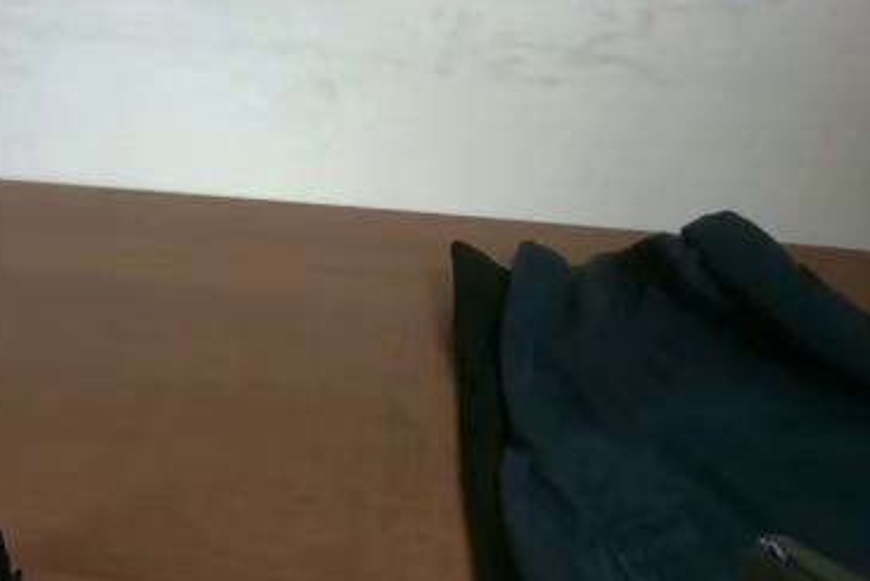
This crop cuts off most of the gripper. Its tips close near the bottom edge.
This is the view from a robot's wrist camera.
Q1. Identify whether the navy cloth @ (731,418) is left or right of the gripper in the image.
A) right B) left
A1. A)

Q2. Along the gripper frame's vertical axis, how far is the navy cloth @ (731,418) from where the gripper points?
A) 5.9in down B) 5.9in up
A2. A)

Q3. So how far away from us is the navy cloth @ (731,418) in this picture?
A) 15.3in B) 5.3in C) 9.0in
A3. A)

